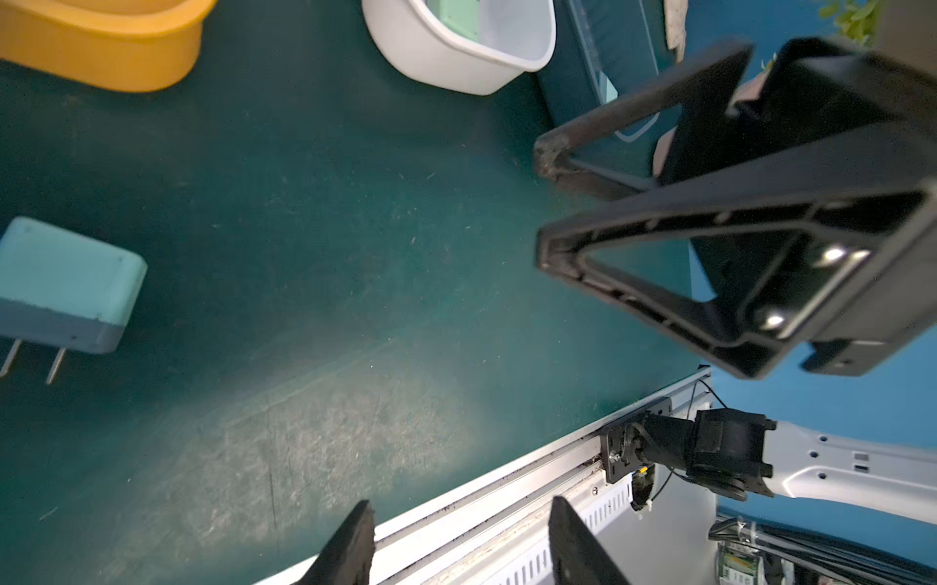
The yellow box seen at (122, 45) lies at roughly 12.9 cm from the camera.
Relative to my fingers, the yellow box is on my left.
